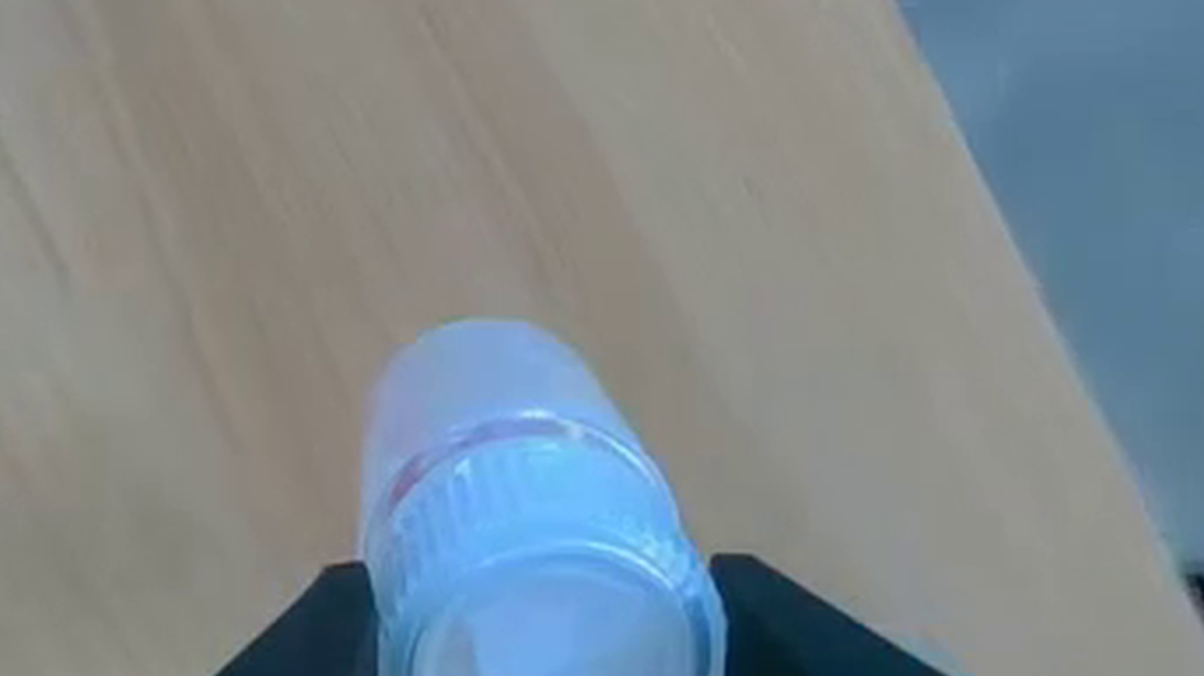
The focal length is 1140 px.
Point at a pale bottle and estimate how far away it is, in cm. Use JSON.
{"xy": [502, 572], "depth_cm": 9.3}
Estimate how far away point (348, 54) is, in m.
0.18
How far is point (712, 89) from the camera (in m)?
0.19
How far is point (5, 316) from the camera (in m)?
0.17
